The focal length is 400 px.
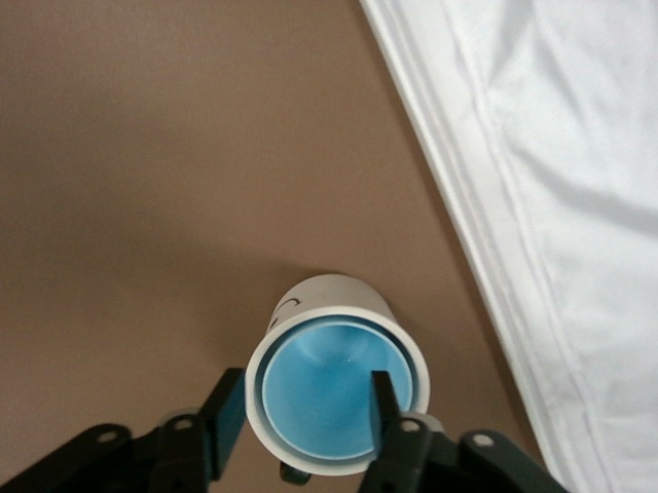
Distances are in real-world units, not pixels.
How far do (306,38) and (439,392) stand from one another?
27.3 centimetres

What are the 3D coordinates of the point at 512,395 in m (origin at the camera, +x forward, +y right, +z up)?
(0.307, 0.140, -0.113)

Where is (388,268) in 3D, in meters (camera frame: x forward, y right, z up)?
(0.288, 0.040, -0.013)

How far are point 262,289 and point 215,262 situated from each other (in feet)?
0.127

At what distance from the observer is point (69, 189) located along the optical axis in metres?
0.273

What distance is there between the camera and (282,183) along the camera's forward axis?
0.898ft

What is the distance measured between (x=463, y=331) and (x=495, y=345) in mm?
27

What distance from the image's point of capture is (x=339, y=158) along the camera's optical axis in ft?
0.888

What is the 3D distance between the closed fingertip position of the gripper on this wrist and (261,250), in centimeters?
14.0

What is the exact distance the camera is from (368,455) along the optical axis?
0.166 metres

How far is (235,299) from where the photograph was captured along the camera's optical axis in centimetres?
29.0

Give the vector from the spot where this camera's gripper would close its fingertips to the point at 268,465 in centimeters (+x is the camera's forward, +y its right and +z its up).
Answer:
(15.3, -4.0, -11.0)

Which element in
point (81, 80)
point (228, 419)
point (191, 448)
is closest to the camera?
point (191, 448)

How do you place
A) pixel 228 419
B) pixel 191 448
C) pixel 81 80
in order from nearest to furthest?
1. pixel 191 448
2. pixel 228 419
3. pixel 81 80

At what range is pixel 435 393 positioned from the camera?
0.311m

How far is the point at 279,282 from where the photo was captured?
28.8 cm

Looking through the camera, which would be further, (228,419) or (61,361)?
(61,361)

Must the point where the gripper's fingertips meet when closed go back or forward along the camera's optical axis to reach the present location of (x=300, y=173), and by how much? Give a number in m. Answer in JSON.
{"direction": "forward", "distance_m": 0.108}

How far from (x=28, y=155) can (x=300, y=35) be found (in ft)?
0.660

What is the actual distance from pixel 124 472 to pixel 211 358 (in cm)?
19.9

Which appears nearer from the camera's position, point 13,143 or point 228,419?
point 228,419

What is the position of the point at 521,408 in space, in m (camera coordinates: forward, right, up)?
(0.306, 0.147, -0.122)

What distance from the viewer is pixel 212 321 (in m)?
0.292

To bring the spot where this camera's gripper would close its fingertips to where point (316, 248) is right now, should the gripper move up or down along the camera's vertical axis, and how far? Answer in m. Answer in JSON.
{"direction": "up", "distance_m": 0.064}

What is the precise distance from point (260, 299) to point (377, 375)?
150 mm

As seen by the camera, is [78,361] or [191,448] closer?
[191,448]

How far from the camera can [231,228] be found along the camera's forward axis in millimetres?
280
